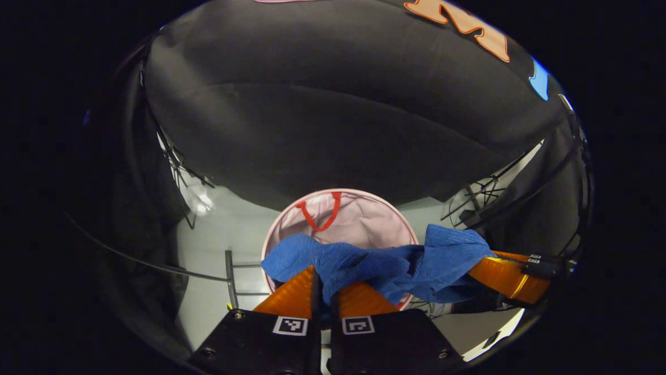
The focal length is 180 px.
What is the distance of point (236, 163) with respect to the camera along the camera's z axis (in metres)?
0.552

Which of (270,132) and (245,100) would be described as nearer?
(245,100)

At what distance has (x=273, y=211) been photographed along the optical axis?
0.892m

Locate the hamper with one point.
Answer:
(353,215)

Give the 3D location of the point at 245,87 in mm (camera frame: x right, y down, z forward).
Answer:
(-195, -262, 315)

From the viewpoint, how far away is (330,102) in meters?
0.367

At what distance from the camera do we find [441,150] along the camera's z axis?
46.1 centimetres

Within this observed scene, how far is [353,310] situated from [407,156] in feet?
1.688

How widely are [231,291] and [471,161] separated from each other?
1131 millimetres

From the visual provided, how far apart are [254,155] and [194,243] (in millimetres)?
677

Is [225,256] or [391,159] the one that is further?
[225,256]

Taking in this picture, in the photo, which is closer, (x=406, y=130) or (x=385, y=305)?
(x=385, y=305)

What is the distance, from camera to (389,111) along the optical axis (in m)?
0.379

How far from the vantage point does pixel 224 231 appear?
78.6 centimetres

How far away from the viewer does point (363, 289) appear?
4.09 inches

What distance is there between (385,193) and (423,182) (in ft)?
0.518

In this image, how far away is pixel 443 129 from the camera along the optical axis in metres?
0.404

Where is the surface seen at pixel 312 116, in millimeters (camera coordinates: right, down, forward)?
(-48, -195, 403)
